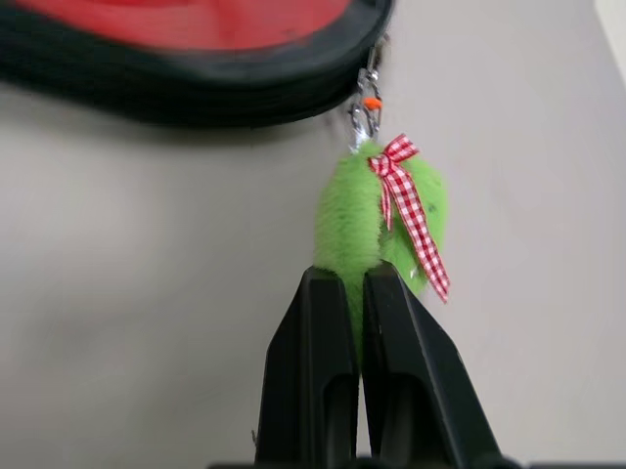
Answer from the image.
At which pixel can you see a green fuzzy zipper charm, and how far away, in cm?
(377,220), 9.7 cm

